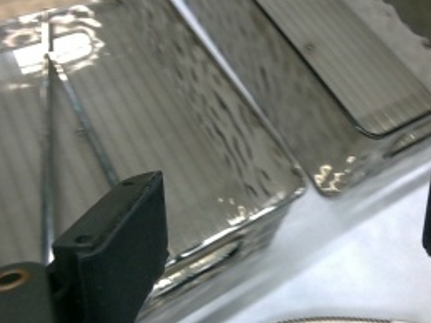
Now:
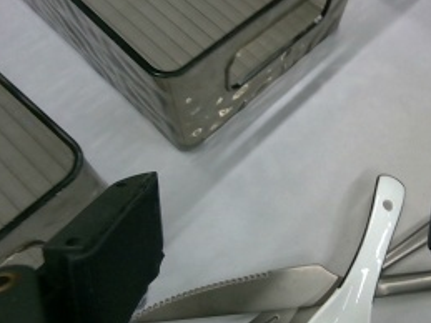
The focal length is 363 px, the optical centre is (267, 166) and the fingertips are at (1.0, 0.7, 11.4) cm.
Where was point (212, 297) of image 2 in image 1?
out of view
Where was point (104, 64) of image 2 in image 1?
[283, 108]
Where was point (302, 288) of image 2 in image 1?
out of view
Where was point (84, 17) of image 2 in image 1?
[301, 71]
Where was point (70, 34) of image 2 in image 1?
[258, 78]
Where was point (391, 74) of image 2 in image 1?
out of view
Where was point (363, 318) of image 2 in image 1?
out of view
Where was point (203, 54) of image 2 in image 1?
[398, 128]
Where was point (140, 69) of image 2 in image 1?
[347, 125]
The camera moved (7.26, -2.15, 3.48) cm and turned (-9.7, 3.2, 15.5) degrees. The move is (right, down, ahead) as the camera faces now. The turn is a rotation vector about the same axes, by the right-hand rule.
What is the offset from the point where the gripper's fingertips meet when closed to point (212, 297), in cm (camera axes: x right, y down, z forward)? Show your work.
Match in image 1: out of view, so can't triangulate
Depth by eye ≈ 17.7 cm
Right of the camera = (x − centre x) × depth / focal length = (212 − 267) × 17.7 / 363 = -2.7 cm
Down from the camera = (y − centre y) × depth / focal length = (297 − 166) × 17.7 / 363 = 6.4 cm
Offset = (right, down, depth) − fingertips = (-2.7, 6.4, 17.7) − (1.0, 0.7, 11.4) = (-3.7, 5.7, 6.3) cm
If I closed now, would that point be between the fingertips? no
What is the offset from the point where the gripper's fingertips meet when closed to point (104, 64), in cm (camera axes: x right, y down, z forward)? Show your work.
Match in image 1: (283, 108)
Lens distortion: small
With the camera's turn undone = (283, 108) rotated by (9.7, -3.2, -15.5) degrees = (238, 44)
Disparity in x = 238 − 104 = 134 px
Pixels from centre = 238 − 267 = -29 px
Depth = (focal length × move right − pixels from centre × move ahead) / disparity = (363 × 7.26 − (-29) × 3.48) / 134 = (2635.38 − (-100.92)) / 134 = 2736.3 / 134 = 20.4 cm
Right of the camera ≈ -9.3 cm
Down from the camera ≈ -5.8 cm
Offset = (right, down, depth) − fingertips = (-9.3, -5.8, 20.4) − (1.0, 0.7, 11.4) = (-10.3, -6.5, 9.0) cm
If I closed now, would that point be between the fingertips? no
